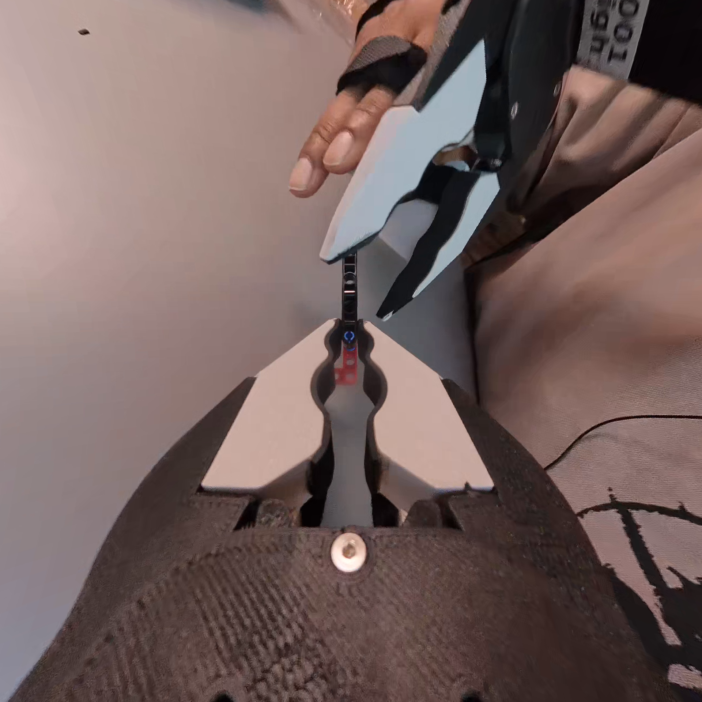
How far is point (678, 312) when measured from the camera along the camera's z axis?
7.48 inches

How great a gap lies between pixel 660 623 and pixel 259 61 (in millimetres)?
485

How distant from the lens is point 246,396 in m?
0.088

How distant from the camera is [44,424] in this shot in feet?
0.323

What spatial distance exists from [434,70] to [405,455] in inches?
5.22

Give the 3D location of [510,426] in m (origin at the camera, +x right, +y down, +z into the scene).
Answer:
(0.132, 0.062, 0.242)

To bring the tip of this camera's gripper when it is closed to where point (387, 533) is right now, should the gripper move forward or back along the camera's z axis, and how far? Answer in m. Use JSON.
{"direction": "back", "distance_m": 0.100}

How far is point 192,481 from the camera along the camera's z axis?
65 mm

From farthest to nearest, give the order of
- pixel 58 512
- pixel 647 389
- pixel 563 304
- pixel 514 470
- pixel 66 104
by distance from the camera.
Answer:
pixel 563 304
pixel 647 389
pixel 66 104
pixel 58 512
pixel 514 470

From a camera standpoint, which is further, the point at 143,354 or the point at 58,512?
the point at 143,354

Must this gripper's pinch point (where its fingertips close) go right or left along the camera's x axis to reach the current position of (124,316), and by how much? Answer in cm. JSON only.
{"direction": "left", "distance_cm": 9.6}

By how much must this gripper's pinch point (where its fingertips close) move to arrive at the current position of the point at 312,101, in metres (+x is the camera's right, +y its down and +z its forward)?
(-0.039, -0.239, 0.147)

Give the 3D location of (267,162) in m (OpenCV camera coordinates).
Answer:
(-0.063, -0.141, 0.221)

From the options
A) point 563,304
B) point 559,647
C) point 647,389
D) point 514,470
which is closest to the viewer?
point 559,647

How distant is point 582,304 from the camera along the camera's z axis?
9.17 inches

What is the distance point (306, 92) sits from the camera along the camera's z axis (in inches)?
11.72

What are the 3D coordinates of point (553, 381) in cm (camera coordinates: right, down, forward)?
(15.8, 2.4, 23.0)

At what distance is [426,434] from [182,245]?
0.153 metres

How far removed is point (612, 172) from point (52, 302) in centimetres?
42.5

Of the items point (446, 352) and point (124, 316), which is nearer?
point (124, 316)

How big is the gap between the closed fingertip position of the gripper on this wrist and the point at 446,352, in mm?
162

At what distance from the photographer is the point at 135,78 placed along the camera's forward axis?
0.173 m

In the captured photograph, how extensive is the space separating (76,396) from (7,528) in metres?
0.041

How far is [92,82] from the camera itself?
15.5 cm

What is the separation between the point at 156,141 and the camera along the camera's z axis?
16.6cm

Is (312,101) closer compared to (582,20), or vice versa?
(582,20)

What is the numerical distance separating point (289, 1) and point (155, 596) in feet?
1.811
